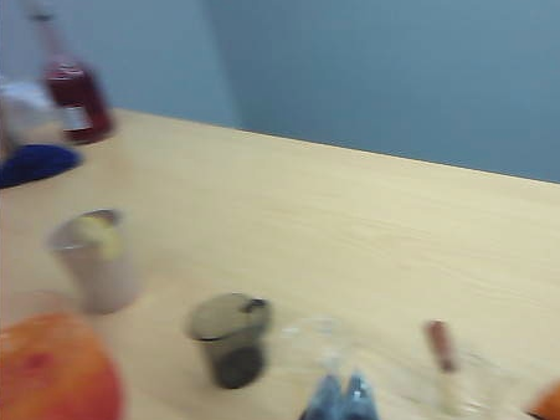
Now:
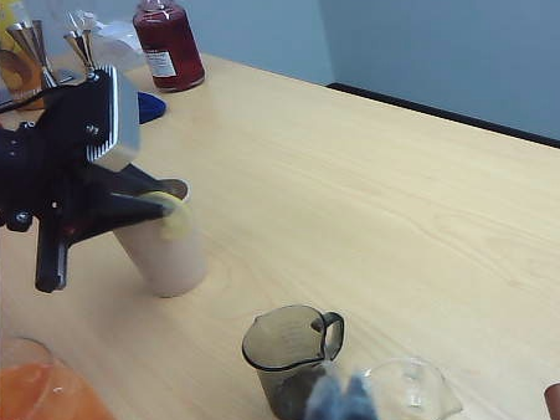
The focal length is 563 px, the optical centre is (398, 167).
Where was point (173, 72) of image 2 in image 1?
[87, 125]
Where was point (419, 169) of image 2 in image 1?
[324, 190]
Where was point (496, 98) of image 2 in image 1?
[395, 136]
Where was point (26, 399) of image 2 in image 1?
[45, 327]
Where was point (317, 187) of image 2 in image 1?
[235, 212]
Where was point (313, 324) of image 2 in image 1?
[242, 307]
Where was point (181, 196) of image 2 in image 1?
[112, 224]
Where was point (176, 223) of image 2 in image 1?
[114, 243]
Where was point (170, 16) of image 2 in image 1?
[82, 73]
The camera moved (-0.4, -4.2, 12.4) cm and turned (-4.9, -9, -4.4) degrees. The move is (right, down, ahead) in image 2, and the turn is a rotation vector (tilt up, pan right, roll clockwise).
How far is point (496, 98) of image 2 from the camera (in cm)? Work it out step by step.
In image 1: (395, 136)
Lens distortion: small
Corrected for the turn = (395, 136) rotated by (4.9, 9, 4.4) degrees = (489, 90)
Shift in y = 90 - 98 = -8 px, too small to triangulate
Depth: about 188.2 cm
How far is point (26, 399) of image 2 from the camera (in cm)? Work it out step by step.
In image 1: (45, 327)
Lens distortion: small
Corrected for the turn = (45, 327) rotated by (4.9, 9, 4.4) degrees = (155, 244)
Shift in y = 244 - 399 = -155 px
Pixels from centre = 244 - 167 = 77 px
Depth = (focal length * move down - pixels from centre * move ahead) / shift = (563 * (-4.2) - 77 * 12.4) / (-155) = (-2364.6 - 954.8) / (-155) = -3319.4 / (-155) = 21.4 cm
